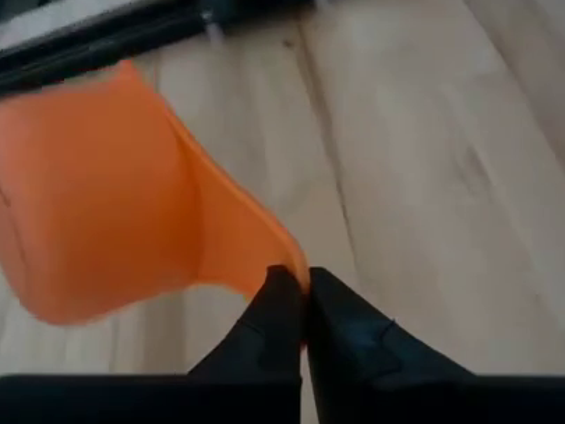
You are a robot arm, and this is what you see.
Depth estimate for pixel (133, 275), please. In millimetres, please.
roughly 130 millimeters
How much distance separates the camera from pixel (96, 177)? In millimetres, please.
roughly 122 millimeters
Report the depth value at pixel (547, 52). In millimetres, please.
roughly 323 millimeters
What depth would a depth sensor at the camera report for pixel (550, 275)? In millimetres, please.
roughly 238 millimeters
